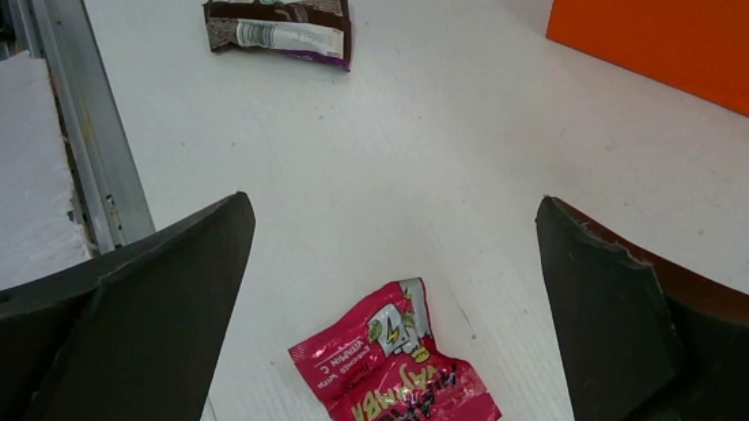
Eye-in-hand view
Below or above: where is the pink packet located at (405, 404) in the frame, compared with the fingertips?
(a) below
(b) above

a

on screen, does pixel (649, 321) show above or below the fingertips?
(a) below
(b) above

a

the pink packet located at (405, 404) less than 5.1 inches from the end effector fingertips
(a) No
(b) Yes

a

